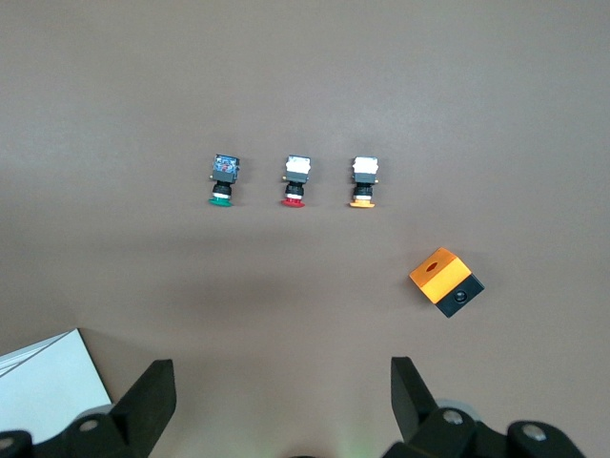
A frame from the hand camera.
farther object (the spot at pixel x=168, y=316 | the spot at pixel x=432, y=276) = spot at pixel x=168, y=316
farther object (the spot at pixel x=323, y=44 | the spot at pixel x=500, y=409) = spot at pixel x=500, y=409
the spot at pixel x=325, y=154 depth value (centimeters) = 59
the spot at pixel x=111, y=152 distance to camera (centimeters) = 60
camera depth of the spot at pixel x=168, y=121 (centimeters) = 59
